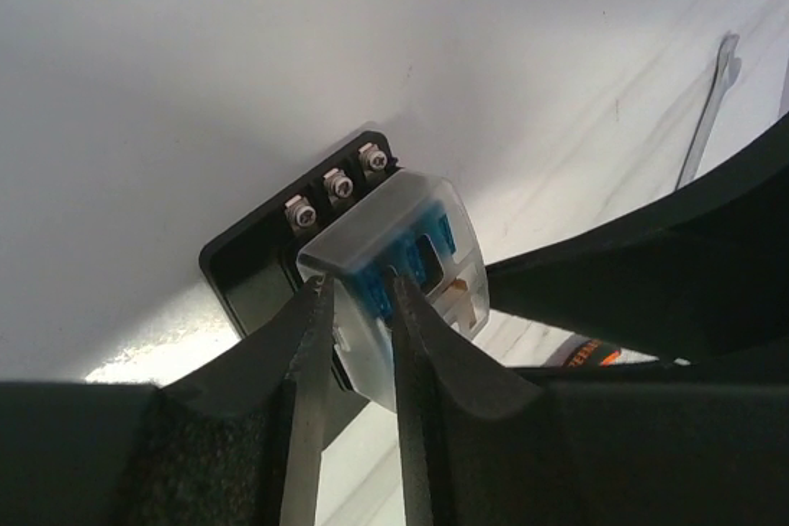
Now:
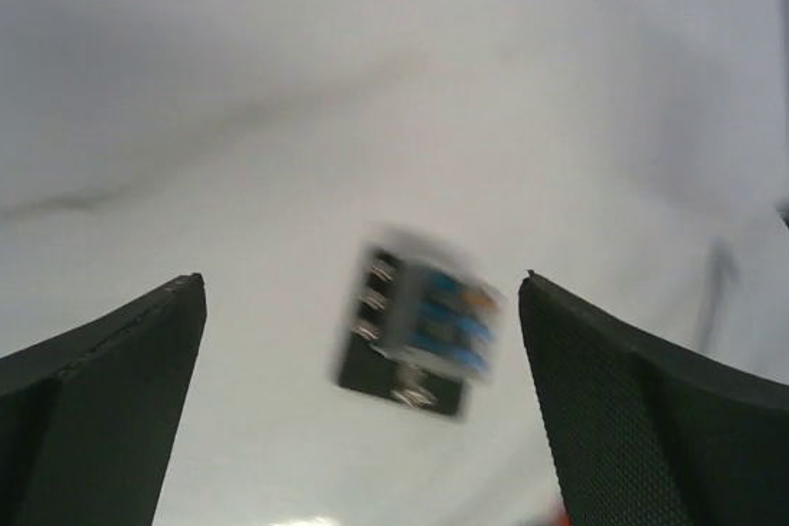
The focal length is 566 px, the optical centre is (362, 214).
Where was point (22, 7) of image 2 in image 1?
out of view
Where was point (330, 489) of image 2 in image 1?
hidden
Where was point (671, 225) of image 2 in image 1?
[683, 6]
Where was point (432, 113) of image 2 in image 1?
out of view
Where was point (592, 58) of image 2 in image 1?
out of view
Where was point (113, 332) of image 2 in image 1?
on the gripper
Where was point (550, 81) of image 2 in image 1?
out of view
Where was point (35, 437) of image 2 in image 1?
on the gripper
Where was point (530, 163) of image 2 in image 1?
out of view
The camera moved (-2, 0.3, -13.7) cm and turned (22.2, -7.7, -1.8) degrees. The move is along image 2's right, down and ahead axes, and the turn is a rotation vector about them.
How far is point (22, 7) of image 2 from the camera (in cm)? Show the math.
Match in image 1: out of view, so can't triangulate
Depth by eye: about 20.4 cm
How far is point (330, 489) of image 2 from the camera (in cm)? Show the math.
Match in image 1: hidden, so can't triangulate
Depth by eye: about 25.7 cm
